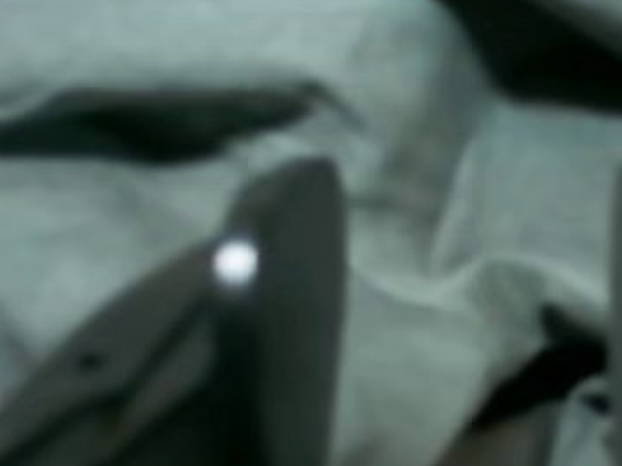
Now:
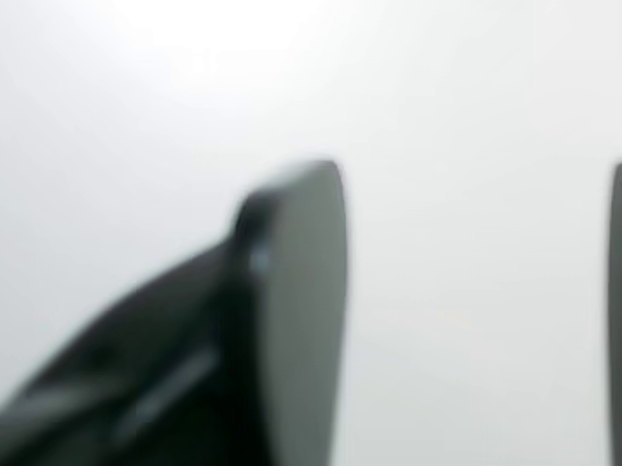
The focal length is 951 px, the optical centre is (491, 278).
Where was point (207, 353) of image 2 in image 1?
on the gripper
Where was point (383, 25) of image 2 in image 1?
out of view
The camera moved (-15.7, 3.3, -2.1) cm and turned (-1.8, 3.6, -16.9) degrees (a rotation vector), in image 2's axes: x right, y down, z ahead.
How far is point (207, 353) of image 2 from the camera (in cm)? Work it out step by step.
Same point in image 1: it moves with the camera, so can't triangulate
Estimated depth ≈ 8.5 cm
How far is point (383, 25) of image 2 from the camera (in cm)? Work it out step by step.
Same point in image 1: out of view, so can't triangulate
Estimated depth ≈ 18.9 cm
